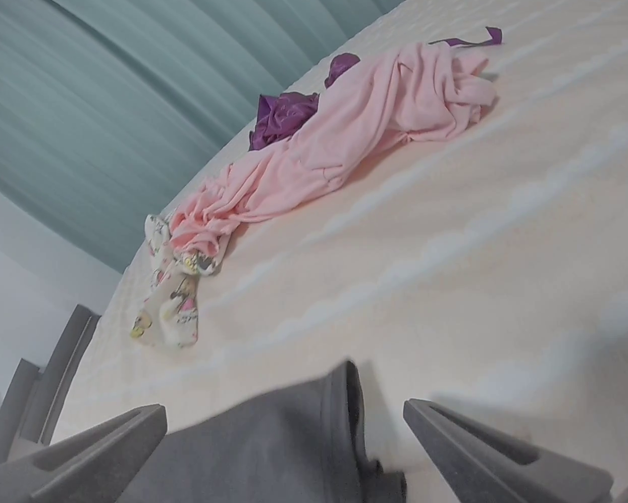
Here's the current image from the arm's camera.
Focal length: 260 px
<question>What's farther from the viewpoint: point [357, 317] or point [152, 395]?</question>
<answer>point [152, 395]</answer>
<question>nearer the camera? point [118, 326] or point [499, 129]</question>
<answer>point [499, 129]</answer>
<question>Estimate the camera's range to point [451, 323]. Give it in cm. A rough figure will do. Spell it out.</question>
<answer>twelve centimetres</answer>
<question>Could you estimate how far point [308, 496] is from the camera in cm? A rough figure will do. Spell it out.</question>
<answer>eight centimetres</answer>
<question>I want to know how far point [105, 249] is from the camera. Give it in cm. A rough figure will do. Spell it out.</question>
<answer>one hundred eighty-nine centimetres</answer>
